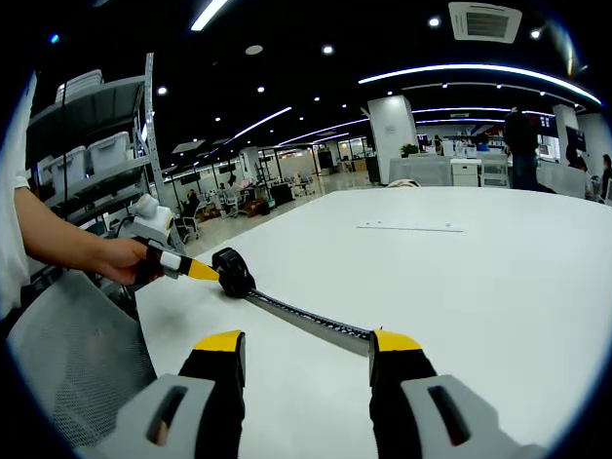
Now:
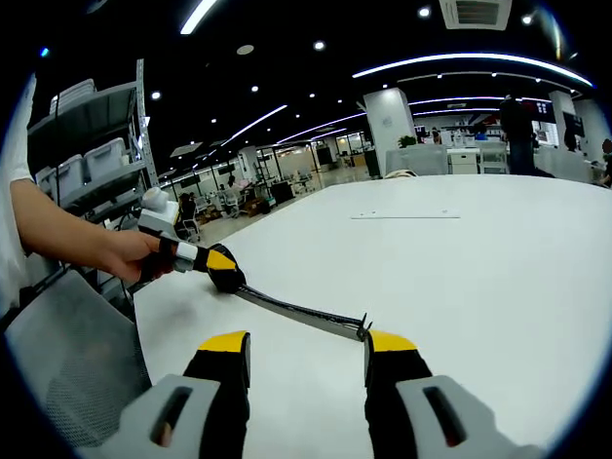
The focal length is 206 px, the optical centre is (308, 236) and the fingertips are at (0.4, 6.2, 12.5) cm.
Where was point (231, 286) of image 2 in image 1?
[240, 291]
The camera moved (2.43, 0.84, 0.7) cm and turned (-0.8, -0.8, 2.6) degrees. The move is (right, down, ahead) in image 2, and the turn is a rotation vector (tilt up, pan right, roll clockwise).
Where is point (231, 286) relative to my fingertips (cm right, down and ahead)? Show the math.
Match in image 1: (240, 291)
Lens distortion: too large to triangulate
Estimated depth ~ 34.3 cm
Right of the camera ~ -13.7 cm
Down from the camera ~ 9.1 cm
From the fingertips = (right, down, depth) - fingertips = (-13.7, 9.1, 34.3) - (0.4, 6.2, 12.5) = (-14.1, 2.9, 21.8) cm
Between the fingers? no
